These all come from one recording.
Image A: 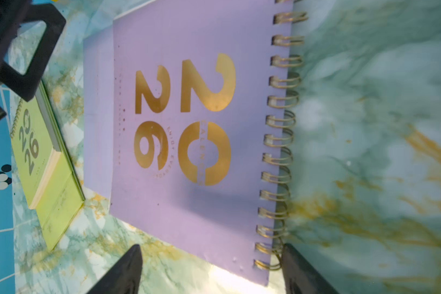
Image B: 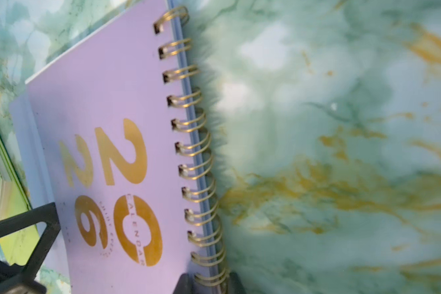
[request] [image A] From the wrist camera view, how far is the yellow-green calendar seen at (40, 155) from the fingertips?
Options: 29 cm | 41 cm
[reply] 29 cm
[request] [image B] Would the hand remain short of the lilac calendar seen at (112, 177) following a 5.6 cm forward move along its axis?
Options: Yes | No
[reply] No
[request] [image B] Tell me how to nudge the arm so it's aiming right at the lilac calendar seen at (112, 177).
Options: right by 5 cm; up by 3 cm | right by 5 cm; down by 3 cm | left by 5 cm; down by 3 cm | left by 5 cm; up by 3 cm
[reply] left by 5 cm; up by 3 cm
